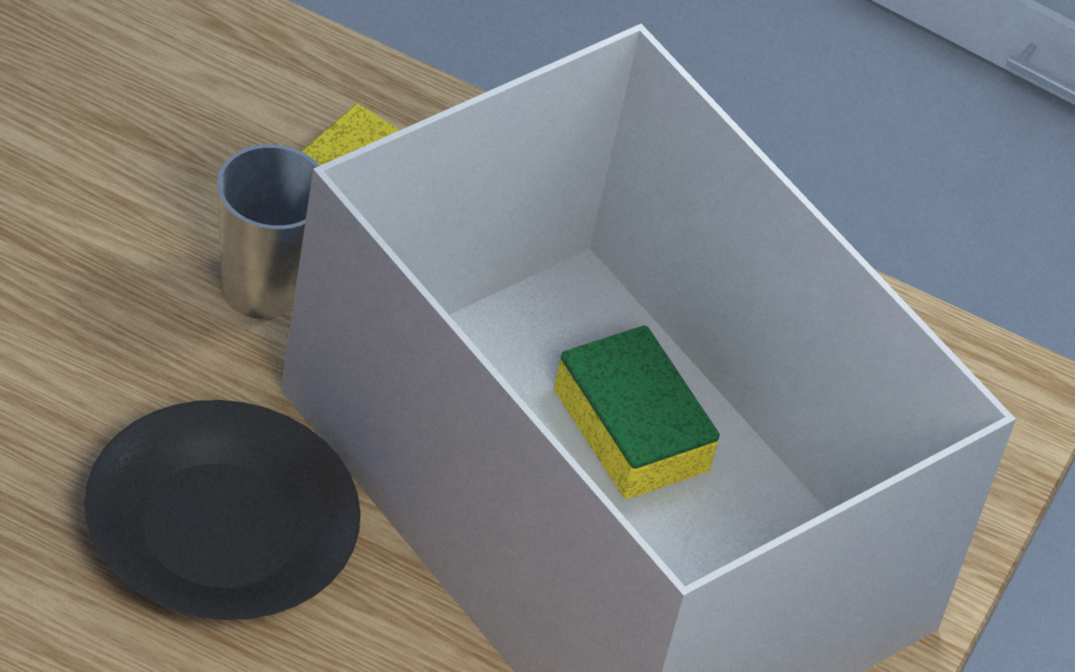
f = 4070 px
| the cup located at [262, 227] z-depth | 2.6 m |
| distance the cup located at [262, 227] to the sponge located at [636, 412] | 0.3 m |
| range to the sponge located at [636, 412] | 2.7 m |
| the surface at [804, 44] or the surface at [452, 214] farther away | the surface at [804, 44] |
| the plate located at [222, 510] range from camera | 2.6 m |
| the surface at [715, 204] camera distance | 2.7 m |
